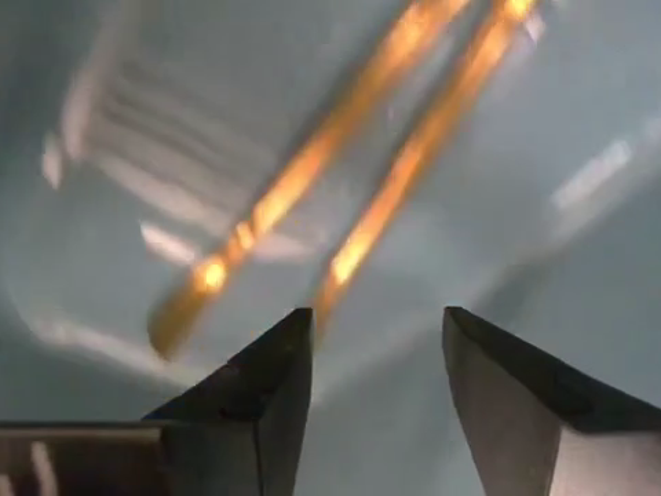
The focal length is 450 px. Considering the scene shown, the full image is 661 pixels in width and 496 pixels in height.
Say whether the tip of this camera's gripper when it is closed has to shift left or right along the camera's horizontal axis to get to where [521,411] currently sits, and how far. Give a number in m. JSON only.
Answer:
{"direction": "right", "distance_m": 0.017}

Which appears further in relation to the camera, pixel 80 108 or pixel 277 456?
pixel 80 108

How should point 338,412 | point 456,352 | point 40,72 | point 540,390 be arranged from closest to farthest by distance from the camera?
1. point 540,390
2. point 456,352
3. point 40,72
4. point 338,412

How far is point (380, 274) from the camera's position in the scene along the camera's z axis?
176mm

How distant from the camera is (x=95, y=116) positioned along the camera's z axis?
0.128 meters

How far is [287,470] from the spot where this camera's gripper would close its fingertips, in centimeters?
4.3

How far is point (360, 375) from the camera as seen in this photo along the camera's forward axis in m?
0.213

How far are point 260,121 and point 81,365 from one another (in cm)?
14.2

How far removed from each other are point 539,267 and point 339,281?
77mm

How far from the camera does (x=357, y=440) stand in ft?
0.672

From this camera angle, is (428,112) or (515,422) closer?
(515,422)

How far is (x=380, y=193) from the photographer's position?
5.97 inches

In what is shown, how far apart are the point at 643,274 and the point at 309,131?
0.373 feet

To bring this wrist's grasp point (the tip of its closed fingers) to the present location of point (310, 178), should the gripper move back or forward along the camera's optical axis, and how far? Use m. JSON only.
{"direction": "forward", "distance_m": 0.037}

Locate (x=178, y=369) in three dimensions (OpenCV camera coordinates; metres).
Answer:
(-0.072, 0.058, 0.212)

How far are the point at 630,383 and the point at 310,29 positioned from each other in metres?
0.135

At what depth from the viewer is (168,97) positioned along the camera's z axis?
0.126 metres

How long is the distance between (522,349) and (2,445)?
0.075m

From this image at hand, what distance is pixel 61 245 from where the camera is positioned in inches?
6.25

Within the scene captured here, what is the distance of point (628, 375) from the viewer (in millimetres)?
128

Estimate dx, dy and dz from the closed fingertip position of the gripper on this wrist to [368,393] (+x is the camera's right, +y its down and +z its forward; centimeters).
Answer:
(0.5, 4.9, 10.0)

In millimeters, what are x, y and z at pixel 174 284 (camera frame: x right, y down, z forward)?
(-60, 14, 174)

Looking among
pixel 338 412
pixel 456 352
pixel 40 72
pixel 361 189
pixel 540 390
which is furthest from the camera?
pixel 338 412

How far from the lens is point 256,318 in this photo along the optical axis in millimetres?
191

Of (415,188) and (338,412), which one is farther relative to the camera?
(338,412)

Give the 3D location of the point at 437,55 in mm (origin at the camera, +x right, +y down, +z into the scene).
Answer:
(30, -53, 122)

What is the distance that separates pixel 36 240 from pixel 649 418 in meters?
0.178
